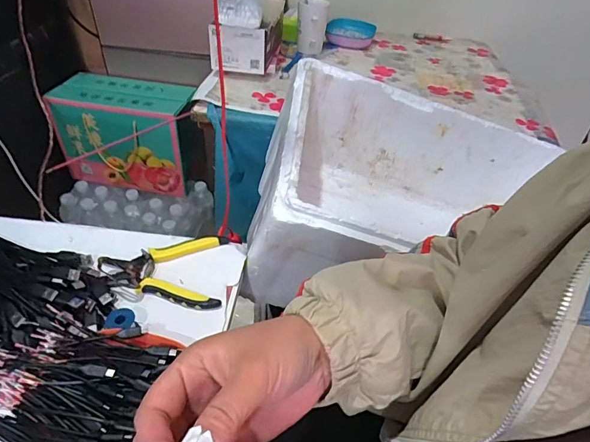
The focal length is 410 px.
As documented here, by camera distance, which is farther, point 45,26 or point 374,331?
point 45,26

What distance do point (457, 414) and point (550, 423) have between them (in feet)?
0.23

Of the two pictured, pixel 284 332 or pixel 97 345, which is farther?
pixel 97 345

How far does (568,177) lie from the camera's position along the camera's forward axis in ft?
0.85

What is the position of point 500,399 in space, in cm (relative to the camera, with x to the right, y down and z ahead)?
(11.4, 10.0, 22.7)

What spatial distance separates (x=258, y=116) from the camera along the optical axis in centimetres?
79.9

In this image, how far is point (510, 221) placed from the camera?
27.9cm

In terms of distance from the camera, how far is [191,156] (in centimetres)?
108.8

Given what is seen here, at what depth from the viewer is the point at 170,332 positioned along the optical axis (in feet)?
1.49

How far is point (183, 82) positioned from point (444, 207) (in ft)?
2.28

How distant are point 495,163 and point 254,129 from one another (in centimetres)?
45.9

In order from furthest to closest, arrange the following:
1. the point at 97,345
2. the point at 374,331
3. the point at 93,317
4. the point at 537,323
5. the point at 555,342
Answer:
the point at 93,317 → the point at 97,345 → the point at 374,331 → the point at 537,323 → the point at 555,342

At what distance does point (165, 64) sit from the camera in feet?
3.29

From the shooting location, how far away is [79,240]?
546mm

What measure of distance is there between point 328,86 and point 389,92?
0.10 m

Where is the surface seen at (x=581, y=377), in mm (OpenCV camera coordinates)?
(122, 67, 175)

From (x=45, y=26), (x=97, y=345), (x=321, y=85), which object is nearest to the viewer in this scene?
(x=97, y=345)

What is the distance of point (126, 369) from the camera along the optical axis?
0.36 metres

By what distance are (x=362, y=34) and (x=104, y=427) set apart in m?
1.07

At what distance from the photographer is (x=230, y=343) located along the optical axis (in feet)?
0.81

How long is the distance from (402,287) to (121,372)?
255 mm

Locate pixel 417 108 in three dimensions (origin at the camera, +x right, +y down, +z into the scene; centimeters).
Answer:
(20.8, -19.0, 69.5)

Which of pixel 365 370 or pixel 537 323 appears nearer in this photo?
pixel 537 323
